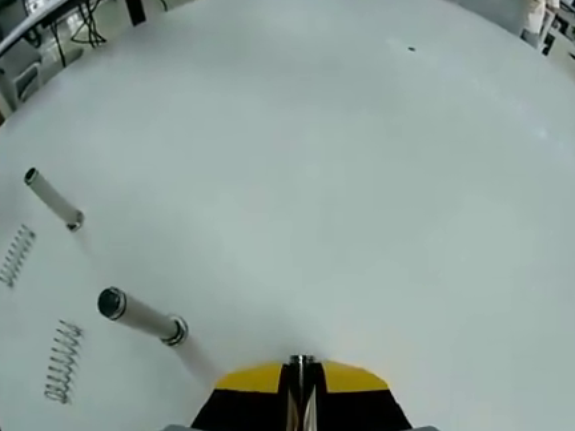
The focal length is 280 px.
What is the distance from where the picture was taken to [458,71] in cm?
28.5

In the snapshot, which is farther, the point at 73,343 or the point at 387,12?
the point at 387,12

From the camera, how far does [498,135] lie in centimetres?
21.5

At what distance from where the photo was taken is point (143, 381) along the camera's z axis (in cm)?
11.3

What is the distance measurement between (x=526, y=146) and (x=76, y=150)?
44.9cm

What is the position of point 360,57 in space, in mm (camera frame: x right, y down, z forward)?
(80, -181, 279)

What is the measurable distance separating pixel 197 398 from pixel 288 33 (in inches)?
15.39

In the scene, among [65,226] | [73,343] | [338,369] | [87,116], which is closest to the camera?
[338,369]

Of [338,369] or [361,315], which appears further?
[361,315]

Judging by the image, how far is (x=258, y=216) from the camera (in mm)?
165

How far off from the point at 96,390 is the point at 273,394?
0.380 ft

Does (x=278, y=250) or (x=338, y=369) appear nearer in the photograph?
(x=338, y=369)

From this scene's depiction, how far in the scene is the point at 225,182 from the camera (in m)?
0.179

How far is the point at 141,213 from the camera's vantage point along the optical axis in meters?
0.169

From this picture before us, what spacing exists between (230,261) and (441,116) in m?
0.221

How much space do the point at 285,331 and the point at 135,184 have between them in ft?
0.477

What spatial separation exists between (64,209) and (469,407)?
277 mm

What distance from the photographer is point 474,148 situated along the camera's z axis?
0.201 metres

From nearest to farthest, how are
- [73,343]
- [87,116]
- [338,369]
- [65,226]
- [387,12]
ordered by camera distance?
1. [338,369]
2. [73,343]
3. [65,226]
4. [87,116]
5. [387,12]

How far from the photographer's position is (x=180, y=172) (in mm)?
186

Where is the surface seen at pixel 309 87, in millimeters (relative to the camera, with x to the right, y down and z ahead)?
(19, -118, 239)

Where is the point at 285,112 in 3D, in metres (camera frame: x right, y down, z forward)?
(-0.002, -0.083, 0.218)

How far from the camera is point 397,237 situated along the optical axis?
0.156 meters
